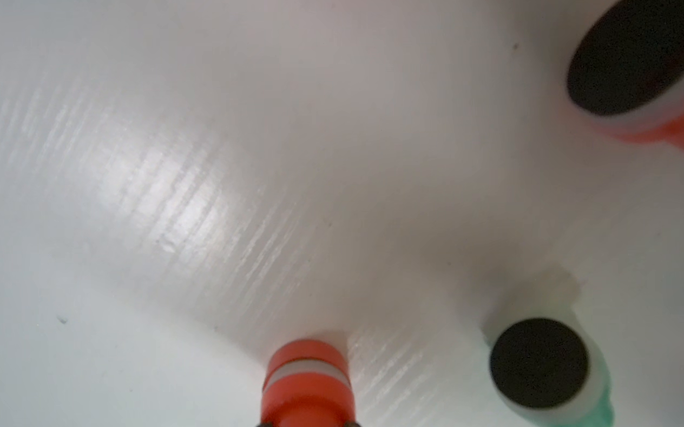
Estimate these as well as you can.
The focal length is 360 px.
[INFO] the point at [145, 373] compared to the white table seen at [59, 177], nearer: the white table seen at [59, 177]
[INFO] the red cap seen at [304, 355] depth estimate: 4 in
[INFO] the point at [227, 102] z distance from camera: 3 in
[INFO] front-most of the point at [628, 351], the uncapped red stamp seen at [672, 66]: the uncapped red stamp seen at [672, 66]
[INFO] the uncapped green stamp seen at [550, 375] camera range: 4 in
